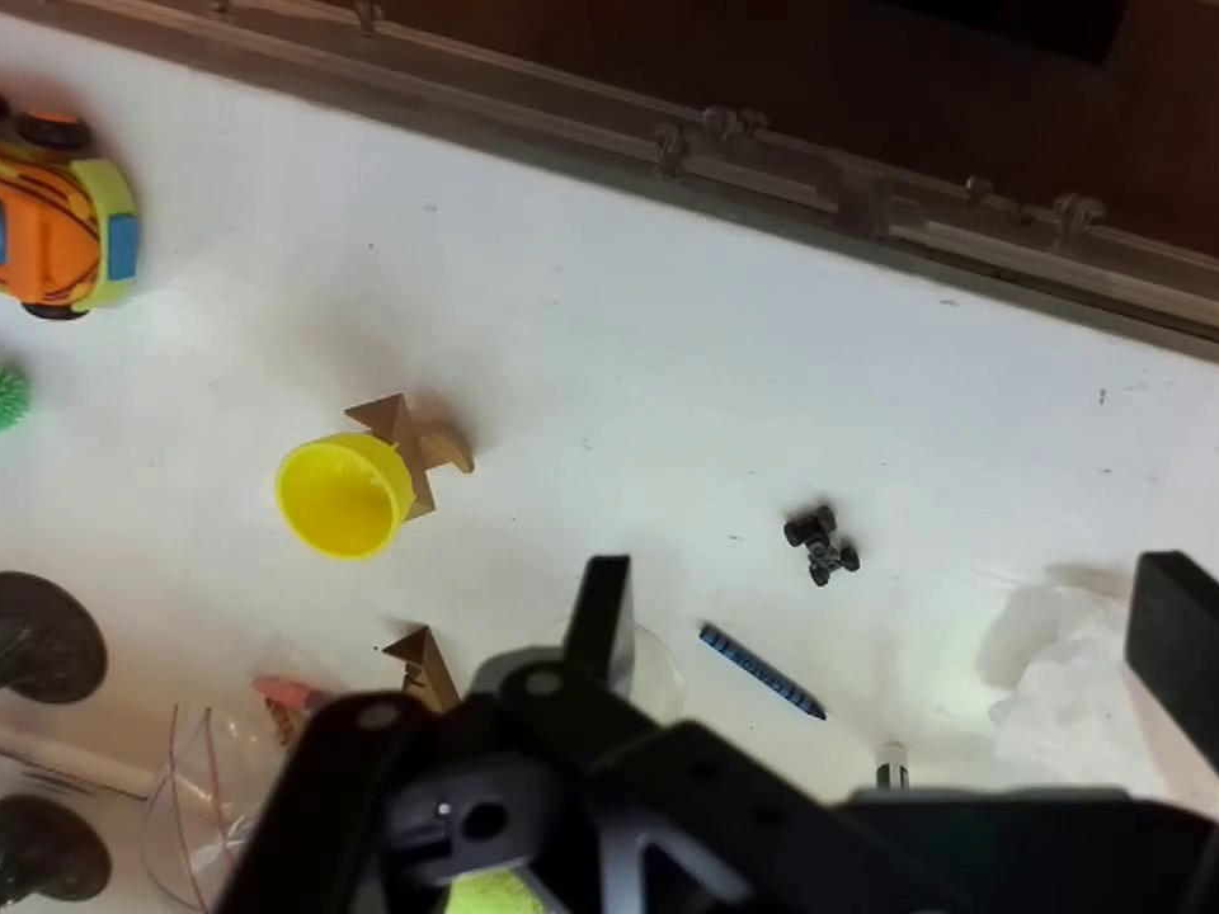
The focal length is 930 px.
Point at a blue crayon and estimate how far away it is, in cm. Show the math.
Position in the image: (765, 669)
Edge pixels: (701, 629), (826, 716)
Apparent span = sqrt((826 - 701)^2 + (716 - 629)^2) = 152 px
Physical span: about 8.6 cm
Distance from the camera = focal length * physical span / apparent span = 930 * 8.6 / 152 = 52.6 cm
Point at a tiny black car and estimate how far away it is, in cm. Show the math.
Position in the image: (820, 545)
Edge pixels: (803, 515), (835, 569)
Apparent span = sqrt((835 - 803)^2 + (569 - 515)^2) = 63 px
Physical span: about 3.2 cm
Distance from the camera = focal length * physical span / apparent span = 930 * 3.2 / 63 = 47.2 cm
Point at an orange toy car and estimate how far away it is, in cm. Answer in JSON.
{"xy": [14, 210], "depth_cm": 41.2}
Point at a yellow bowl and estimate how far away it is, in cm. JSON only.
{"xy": [343, 496], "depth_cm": 44.8}
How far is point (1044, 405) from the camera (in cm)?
43.9
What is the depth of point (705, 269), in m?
0.439
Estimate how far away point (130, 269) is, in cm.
46.5
